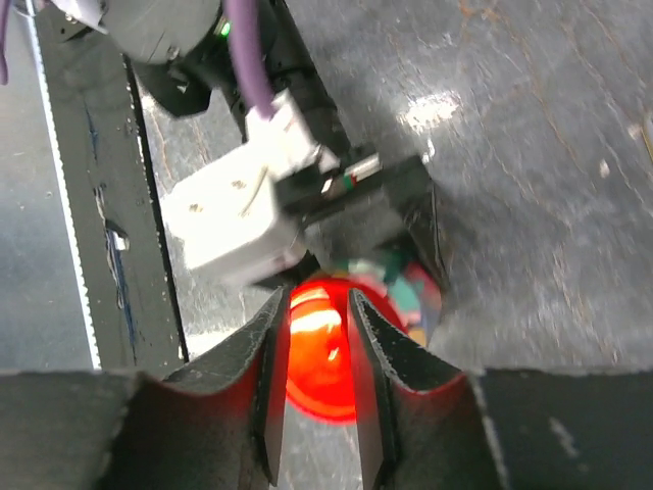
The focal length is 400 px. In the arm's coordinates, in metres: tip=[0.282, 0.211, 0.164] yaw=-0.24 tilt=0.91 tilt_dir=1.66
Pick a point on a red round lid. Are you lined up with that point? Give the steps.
Red round lid: pixel (320, 383)
Going straight down, the gripper lands at: (336, 295)
Error right in the image: about -0.007 m
Error up in the image: about -0.038 m
Image right, in the arm's axes = (cos(yaw), sin(yaw)) = (cos(-0.24), sin(-0.24)) = (0.971, -0.238)
Image up, in the arm's axes = (-sin(yaw), cos(yaw)) = (0.238, 0.971)
Move = error right * image right + error up * image up = -0.007 * (0.971, -0.238) + (-0.038) * (0.238, 0.971) = (-0.016, -0.035) m
Target = tip + move = (0.282, 0.211) + (-0.016, -0.035) = (0.266, 0.176) m
Distance to move = sqrt((-0.016)^2 + (-0.035)^2) = 0.038 m
Lined up (within 0.02 m)? 0.038 >= 0.02, so no
